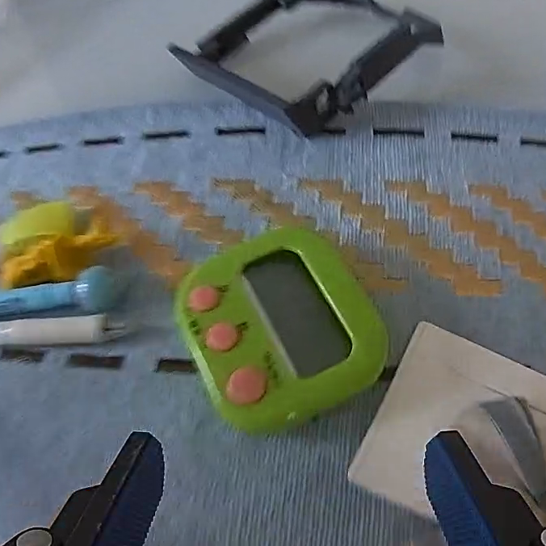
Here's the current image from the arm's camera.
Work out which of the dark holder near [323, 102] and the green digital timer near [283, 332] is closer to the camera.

The green digital timer, it seems.

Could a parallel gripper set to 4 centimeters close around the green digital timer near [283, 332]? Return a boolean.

false

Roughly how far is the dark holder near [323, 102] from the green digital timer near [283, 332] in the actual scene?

The distance is about 4.7 inches.

